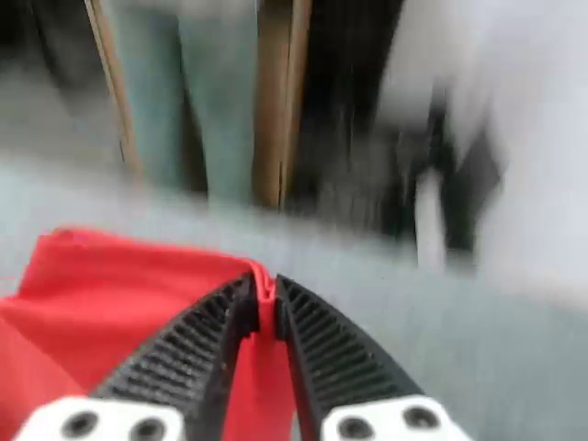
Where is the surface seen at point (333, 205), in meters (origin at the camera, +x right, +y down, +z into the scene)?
(0.160, -0.034, 1.477)

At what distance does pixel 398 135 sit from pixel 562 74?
80.0 cm

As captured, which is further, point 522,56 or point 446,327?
point 522,56

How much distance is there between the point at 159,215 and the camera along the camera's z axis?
484 mm

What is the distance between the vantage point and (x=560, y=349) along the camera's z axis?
1.328ft

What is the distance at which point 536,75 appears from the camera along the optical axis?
101.7 centimetres

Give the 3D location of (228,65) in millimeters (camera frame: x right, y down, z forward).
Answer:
(-136, -334, 937)

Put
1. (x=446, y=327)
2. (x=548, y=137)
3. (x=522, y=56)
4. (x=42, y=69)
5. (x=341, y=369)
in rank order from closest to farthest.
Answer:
1. (x=341, y=369)
2. (x=446, y=327)
3. (x=548, y=137)
4. (x=522, y=56)
5. (x=42, y=69)

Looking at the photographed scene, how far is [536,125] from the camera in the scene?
100.2 centimetres

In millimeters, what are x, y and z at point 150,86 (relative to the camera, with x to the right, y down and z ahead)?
(-320, -296, 969)

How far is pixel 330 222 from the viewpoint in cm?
143.1

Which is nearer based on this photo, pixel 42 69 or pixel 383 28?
pixel 383 28

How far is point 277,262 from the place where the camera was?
1.479 feet

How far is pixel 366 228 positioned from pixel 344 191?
0.17m

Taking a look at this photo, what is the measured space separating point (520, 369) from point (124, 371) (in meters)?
0.41

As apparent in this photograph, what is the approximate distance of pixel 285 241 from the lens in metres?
0.47

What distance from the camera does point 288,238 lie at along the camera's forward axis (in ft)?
1.55

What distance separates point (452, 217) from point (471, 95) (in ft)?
1.46

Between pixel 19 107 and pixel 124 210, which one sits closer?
pixel 124 210

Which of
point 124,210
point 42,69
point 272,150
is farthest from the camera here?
point 42,69

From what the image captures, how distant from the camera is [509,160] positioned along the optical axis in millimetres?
1105

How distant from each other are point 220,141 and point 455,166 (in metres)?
0.79

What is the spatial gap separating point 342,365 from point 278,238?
1.251 ft
